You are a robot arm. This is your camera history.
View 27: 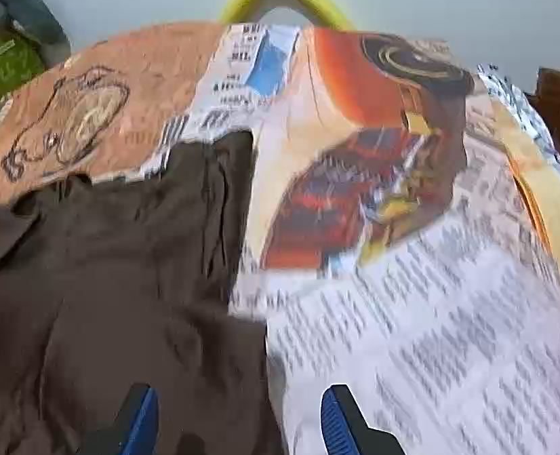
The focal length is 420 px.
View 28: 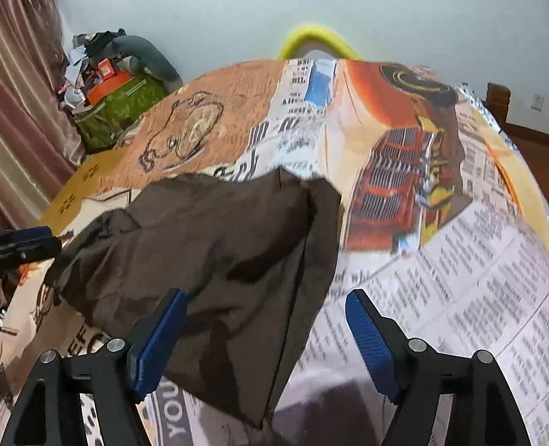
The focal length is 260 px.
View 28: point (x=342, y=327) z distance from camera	138 mm
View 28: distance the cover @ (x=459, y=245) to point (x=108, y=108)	1586 mm
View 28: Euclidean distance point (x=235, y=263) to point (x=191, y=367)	71 mm
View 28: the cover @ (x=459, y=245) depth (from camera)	137 mm
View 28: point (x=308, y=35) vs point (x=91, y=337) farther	point (x=308, y=35)
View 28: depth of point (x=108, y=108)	1113 mm
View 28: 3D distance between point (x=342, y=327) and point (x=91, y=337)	208 mm
